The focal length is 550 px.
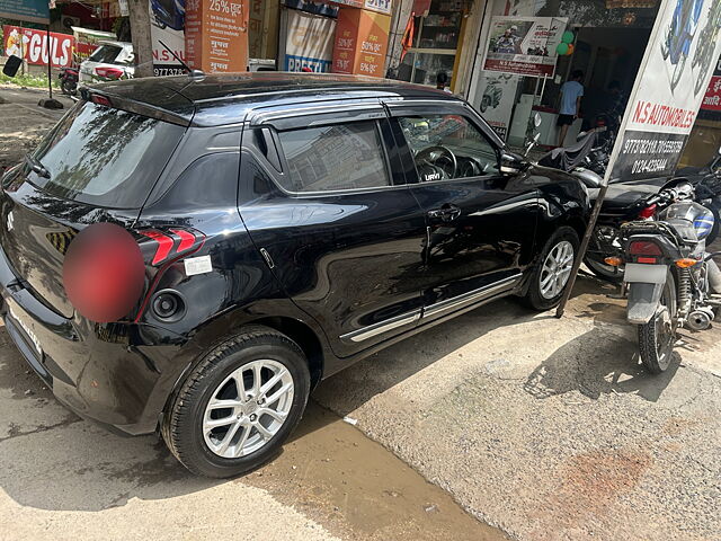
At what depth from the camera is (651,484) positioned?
2832mm

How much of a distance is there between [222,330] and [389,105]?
1668 millimetres

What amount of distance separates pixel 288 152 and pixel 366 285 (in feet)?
2.65

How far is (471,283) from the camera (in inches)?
146

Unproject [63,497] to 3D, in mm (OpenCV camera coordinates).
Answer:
(-1315, 1006, 2424)

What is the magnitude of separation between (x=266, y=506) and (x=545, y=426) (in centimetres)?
168

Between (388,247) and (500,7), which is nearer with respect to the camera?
(388,247)

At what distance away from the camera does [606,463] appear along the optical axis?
2.96 meters

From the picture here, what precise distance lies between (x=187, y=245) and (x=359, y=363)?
184cm

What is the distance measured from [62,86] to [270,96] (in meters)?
16.9

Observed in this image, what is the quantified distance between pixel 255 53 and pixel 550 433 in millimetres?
11991

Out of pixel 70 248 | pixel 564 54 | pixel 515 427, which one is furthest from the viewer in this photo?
pixel 564 54

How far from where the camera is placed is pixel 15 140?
914 cm

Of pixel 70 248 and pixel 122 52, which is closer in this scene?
pixel 70 248

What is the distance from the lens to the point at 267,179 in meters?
2.57

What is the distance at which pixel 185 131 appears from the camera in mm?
2402

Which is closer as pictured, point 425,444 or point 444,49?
point 425,444

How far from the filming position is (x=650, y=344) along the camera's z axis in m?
3.53

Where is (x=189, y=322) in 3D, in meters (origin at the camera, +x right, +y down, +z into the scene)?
(-0.69, 0.21, 2.23)

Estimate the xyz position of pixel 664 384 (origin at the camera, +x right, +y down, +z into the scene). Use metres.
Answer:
(2.05, 0.77, 3.70)

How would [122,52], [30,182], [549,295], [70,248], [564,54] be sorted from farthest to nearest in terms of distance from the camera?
[122,52] > [564,54] > [549,295] > [30,182] > [70,248]

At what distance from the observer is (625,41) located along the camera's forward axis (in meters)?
12.7

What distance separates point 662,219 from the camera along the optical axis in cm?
413
